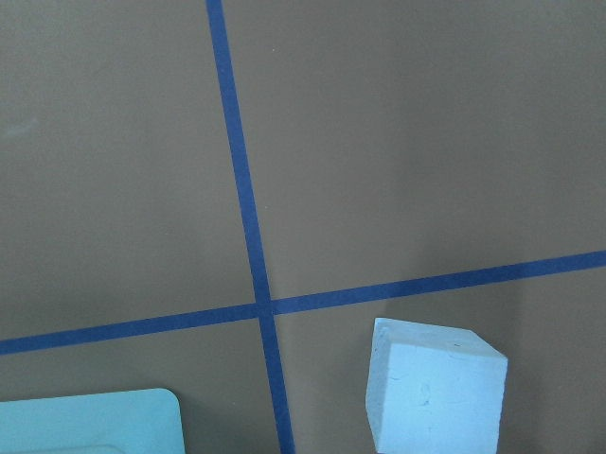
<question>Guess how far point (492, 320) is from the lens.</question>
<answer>I'd estimate 28.3 cm.</answer>
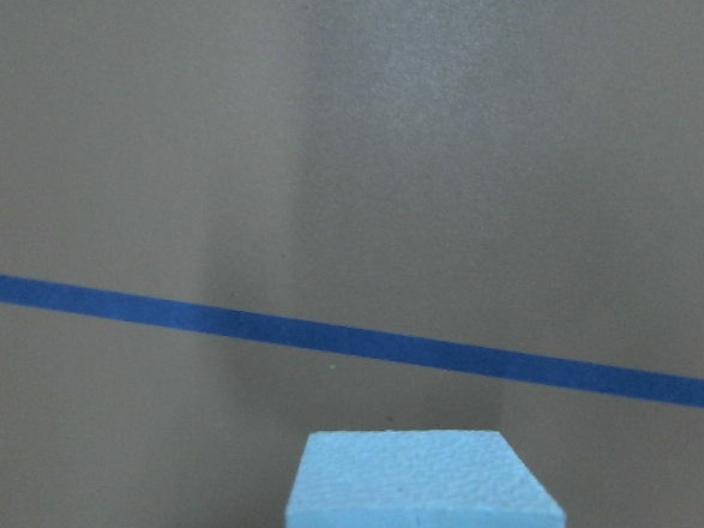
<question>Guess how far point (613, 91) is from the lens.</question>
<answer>I'd estimate 20.1 cm.</answer>
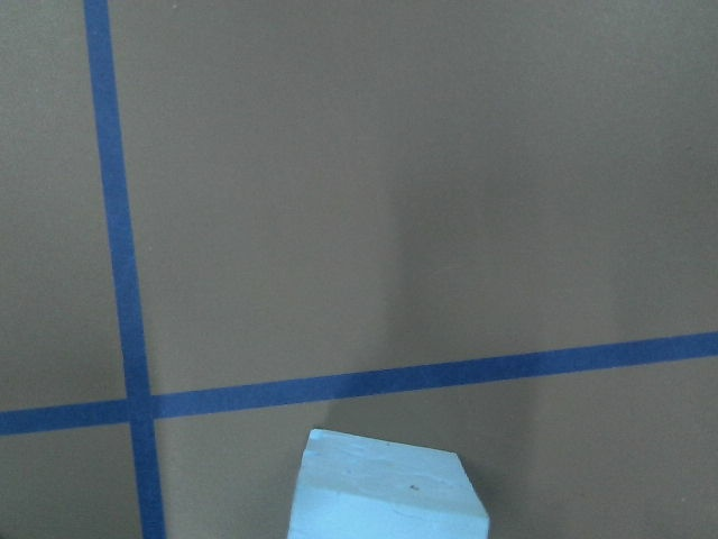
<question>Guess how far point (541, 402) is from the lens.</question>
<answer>I'd estimate 21.8 cm.</answer>
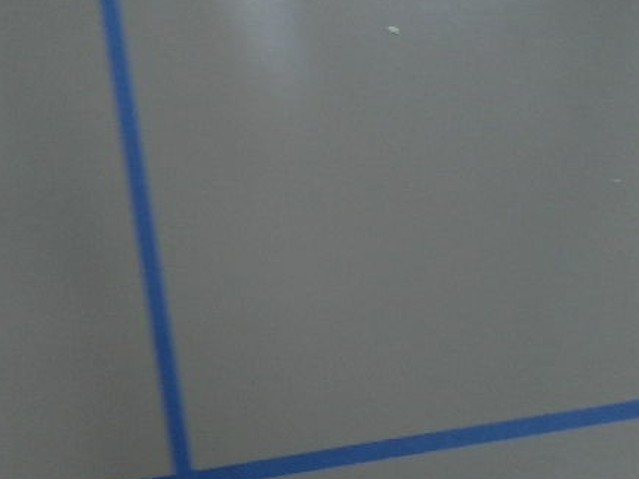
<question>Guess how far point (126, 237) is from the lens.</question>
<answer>I'd estimate 39.5 cm.</answer>
